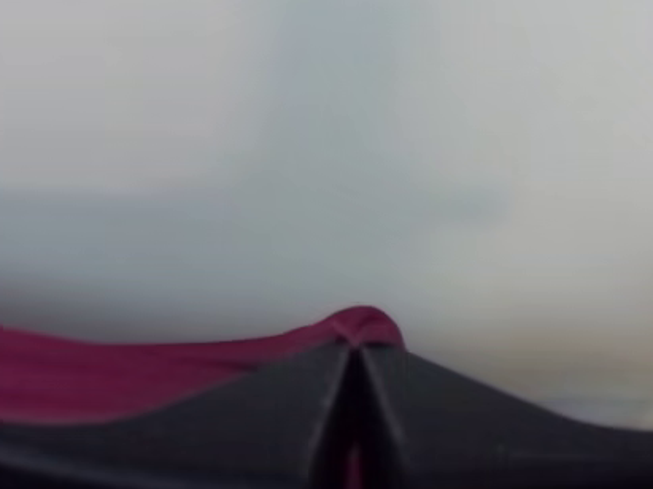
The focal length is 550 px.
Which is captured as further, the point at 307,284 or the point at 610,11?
the point at 307,284

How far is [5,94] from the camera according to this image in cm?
22.6

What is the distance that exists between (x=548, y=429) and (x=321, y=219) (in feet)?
0.76

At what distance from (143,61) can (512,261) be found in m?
0.22

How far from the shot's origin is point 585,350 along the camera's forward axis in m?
0.37

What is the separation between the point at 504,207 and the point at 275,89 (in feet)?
0.43

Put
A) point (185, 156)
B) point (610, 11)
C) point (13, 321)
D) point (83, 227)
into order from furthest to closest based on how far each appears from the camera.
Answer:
1. point (13, 321)
2. point (83, 227)
3. point (185, 156)
4. point (610, 11)

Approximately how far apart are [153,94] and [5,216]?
130 millimetres

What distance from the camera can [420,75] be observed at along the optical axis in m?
0.22

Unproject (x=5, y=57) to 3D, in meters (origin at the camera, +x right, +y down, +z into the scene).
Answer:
(-0.151, -0.084, 0.212)

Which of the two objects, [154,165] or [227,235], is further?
[227,235]

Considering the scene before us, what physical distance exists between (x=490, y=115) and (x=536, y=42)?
4.1cm

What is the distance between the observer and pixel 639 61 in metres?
0.21

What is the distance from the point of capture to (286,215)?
0.28 meters

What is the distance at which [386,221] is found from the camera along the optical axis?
280 millimetres

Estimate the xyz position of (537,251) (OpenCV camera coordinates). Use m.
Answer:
(0.121, 0.005, 0.297)

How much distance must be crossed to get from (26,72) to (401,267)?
0.725 feet

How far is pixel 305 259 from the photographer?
299 mm

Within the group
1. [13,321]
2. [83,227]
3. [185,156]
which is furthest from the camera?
[13,321]

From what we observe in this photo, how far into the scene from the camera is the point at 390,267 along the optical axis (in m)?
0.30

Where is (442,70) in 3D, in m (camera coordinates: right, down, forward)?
(0.049, -0.074, 0.221)

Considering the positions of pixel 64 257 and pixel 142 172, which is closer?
pixel 142 172

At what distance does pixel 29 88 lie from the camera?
0.22 meters
